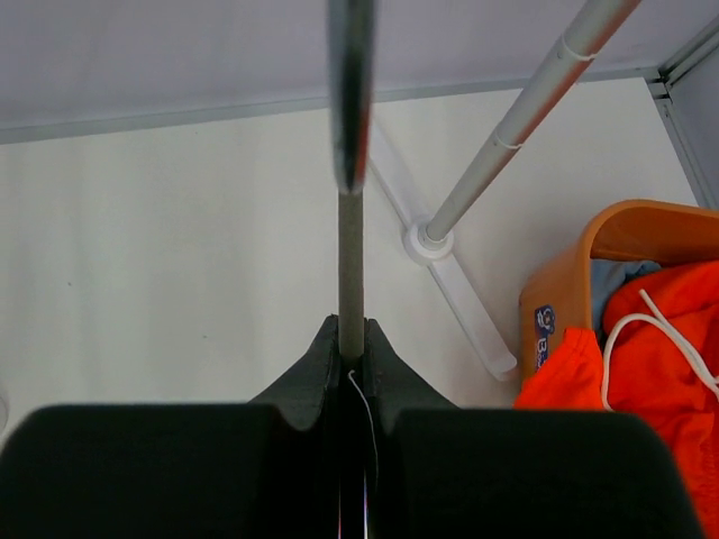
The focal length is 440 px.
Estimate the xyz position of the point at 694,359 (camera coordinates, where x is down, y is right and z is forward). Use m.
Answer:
(0.081, 0.312, 0.405)

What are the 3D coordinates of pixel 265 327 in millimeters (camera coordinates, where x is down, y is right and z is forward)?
(62, -110, 505)

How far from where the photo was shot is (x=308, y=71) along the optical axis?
55.0cm

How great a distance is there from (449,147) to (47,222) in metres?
0.509

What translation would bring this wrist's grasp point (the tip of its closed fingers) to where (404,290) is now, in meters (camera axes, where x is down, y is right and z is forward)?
(0.001, 0.055, 0.389)

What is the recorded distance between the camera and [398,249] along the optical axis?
551 mm

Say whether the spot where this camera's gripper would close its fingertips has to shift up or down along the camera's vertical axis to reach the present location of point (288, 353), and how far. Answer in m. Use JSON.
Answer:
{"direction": "down", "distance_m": 0.072}

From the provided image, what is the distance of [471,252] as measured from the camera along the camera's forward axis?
563 millimetres

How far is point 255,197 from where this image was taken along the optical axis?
21.43 inches

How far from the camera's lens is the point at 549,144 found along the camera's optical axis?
623 mm

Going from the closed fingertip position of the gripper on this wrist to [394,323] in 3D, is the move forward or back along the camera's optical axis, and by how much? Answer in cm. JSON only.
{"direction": "forward", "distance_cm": 37.6}

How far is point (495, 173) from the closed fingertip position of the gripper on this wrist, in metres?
0.241

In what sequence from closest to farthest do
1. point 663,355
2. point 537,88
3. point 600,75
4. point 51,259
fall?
point 537,88 < point 663,355 < point 51,259 < point 600,75

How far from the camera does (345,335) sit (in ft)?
0.370

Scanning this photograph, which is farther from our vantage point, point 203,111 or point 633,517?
point 203,111

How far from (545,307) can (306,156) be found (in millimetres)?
342

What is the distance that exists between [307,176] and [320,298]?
15.9cm

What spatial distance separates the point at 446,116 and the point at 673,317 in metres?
0.374

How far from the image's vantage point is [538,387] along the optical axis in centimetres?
37.4

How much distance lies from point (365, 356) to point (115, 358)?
462 mm

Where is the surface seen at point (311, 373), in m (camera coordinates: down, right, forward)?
(0.022, -0.011, 0.095)

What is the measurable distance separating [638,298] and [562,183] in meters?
0.223

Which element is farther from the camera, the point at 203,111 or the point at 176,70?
the point at 203,111

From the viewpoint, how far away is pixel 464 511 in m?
0.030

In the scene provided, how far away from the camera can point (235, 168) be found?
551mm

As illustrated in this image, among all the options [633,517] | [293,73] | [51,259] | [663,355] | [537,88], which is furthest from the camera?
[293,73]

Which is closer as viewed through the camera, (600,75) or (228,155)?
(228,155)
